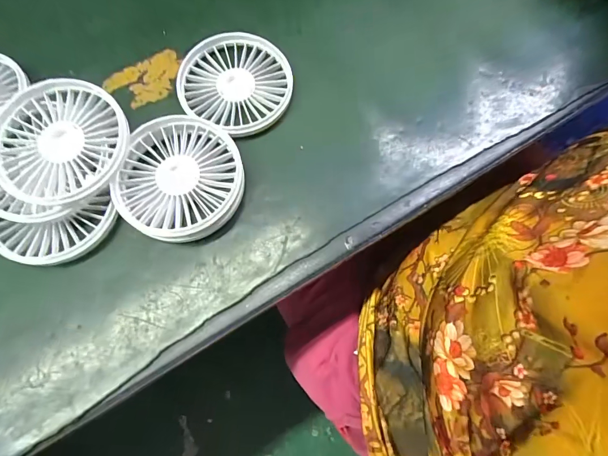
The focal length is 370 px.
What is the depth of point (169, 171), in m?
0.250
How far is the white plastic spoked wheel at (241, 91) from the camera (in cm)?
29.3
